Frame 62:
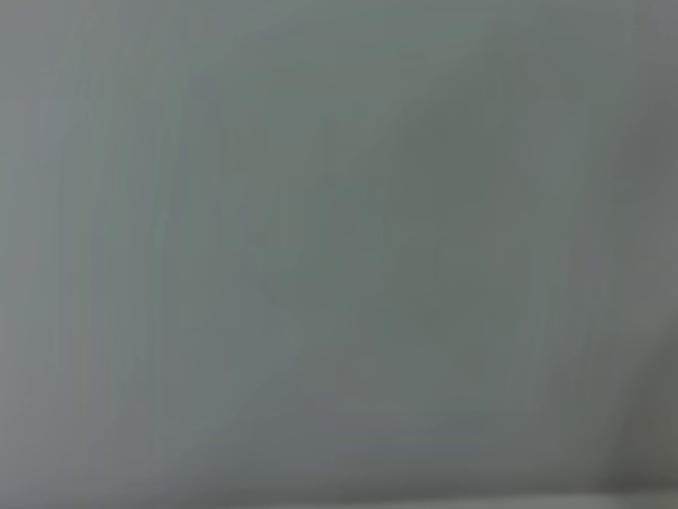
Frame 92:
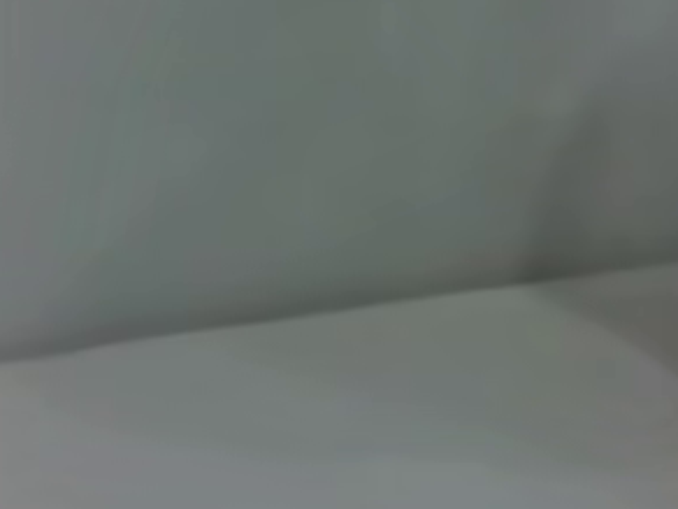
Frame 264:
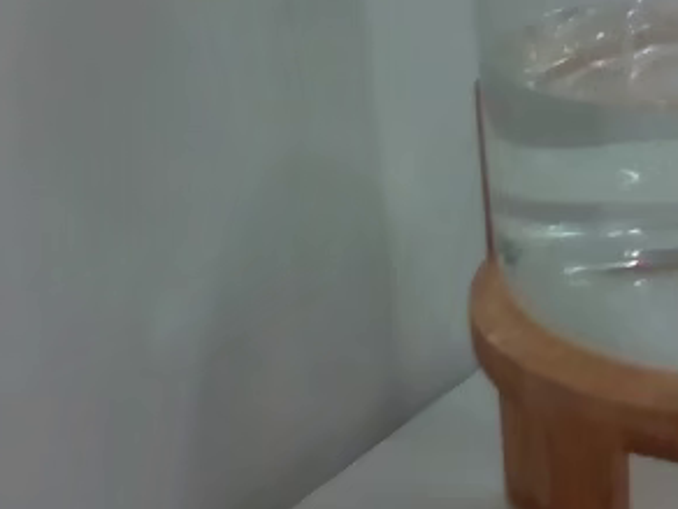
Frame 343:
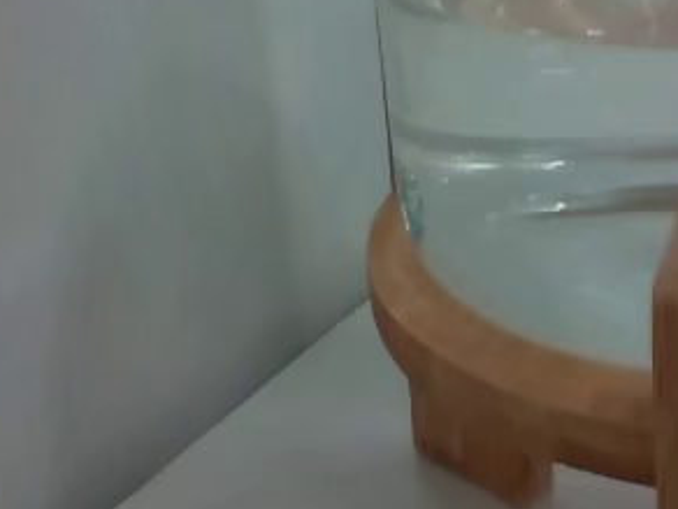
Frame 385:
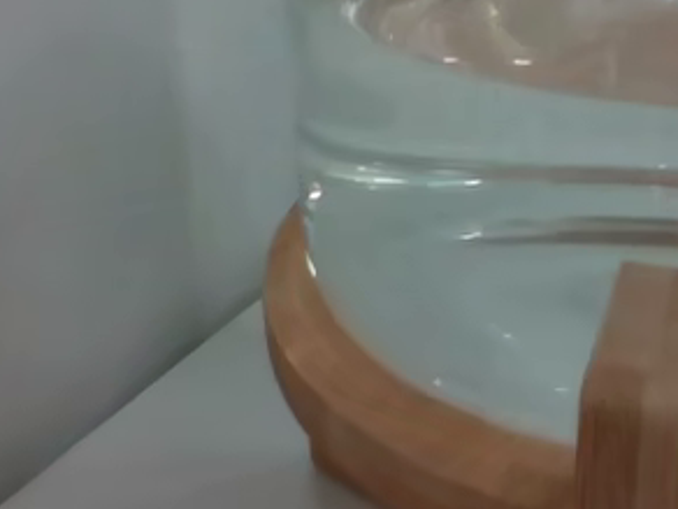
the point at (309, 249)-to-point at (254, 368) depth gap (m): 0.156
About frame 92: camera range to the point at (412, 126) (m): 0.576
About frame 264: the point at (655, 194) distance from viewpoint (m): 0.293
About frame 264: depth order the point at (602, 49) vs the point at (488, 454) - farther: point at (488, 454)
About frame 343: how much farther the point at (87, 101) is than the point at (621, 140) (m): 0.132
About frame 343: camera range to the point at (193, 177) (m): 0.403
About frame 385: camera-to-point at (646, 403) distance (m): 0.162
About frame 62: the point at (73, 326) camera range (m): 0.551
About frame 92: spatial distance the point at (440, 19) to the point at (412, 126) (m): 0.045
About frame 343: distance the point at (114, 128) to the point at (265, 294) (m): 0.093
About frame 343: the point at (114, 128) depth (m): 0.372
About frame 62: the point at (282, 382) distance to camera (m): 0.598
